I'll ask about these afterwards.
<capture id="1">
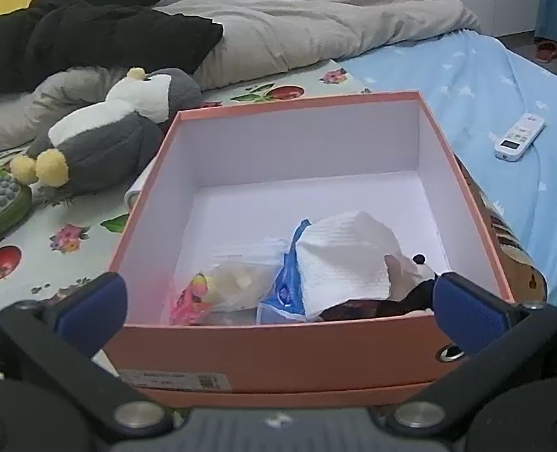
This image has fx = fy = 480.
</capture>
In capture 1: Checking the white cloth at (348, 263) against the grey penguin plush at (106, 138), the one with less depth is the white cloth.
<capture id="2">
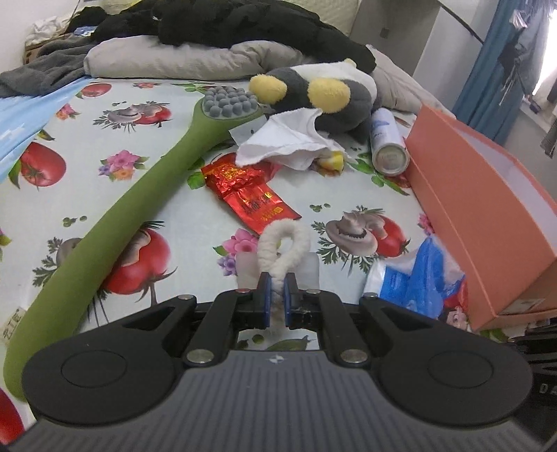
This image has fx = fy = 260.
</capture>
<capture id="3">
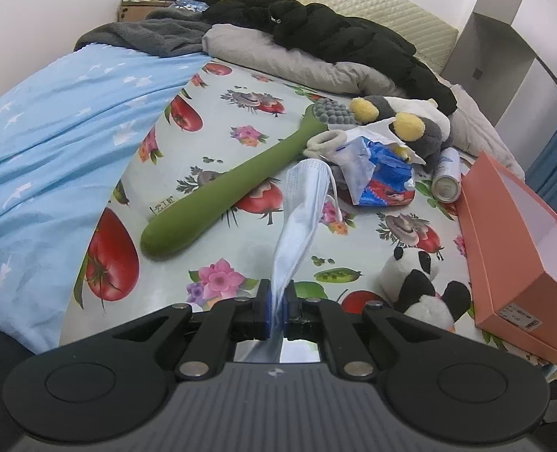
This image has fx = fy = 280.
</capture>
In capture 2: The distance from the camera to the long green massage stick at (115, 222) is 17.2 cm.
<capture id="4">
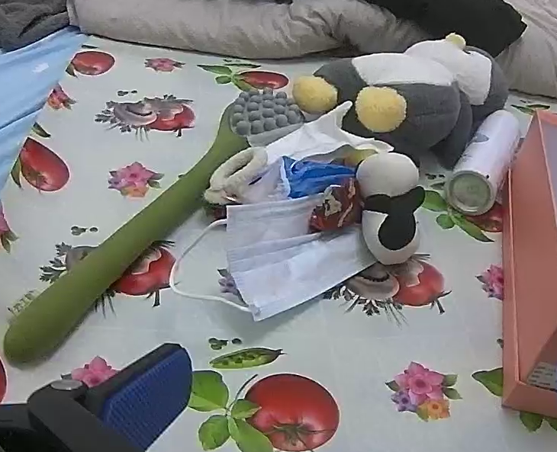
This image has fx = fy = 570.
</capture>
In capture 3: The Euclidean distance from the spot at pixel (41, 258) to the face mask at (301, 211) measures 22.7 cm.
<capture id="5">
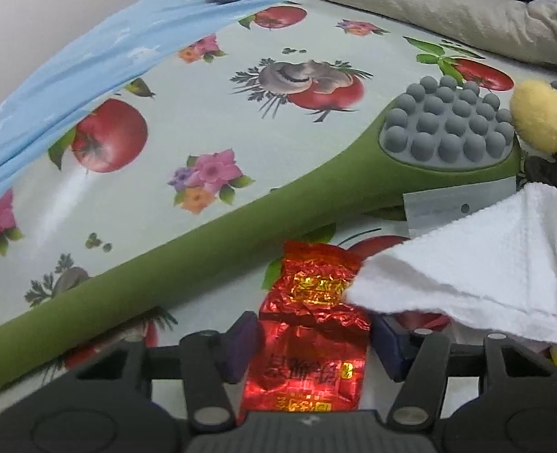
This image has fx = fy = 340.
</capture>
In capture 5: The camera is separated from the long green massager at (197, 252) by 17.7 cm.
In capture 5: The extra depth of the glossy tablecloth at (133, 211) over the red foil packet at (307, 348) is 8.6 cm.
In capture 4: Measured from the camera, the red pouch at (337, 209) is 52.1 cm away.
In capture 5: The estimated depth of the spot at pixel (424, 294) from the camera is 14.4 cm.
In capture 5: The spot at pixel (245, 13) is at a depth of 40.5 cm.
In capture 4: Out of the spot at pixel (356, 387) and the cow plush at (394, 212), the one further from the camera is the cow plush at (394, 212).
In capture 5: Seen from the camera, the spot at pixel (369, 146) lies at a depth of 19.2 cm.
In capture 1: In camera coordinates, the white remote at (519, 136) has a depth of 61.8 cm.
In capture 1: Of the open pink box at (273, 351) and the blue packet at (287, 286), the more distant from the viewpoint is the blue packet.
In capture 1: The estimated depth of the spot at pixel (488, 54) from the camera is 85.8 cm.
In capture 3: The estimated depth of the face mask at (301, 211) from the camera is 16.8 cm.
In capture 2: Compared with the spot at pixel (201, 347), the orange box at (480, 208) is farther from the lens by 16.3 cm.
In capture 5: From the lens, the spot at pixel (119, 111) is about 26.1 cm away.
